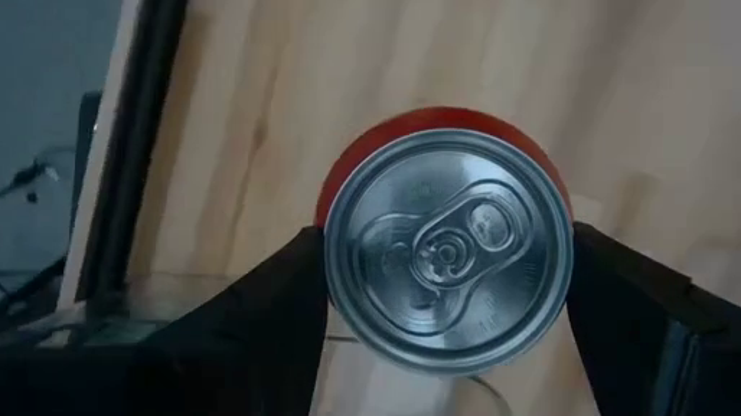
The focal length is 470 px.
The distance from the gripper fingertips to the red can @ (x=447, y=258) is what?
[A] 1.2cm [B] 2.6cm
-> [A]
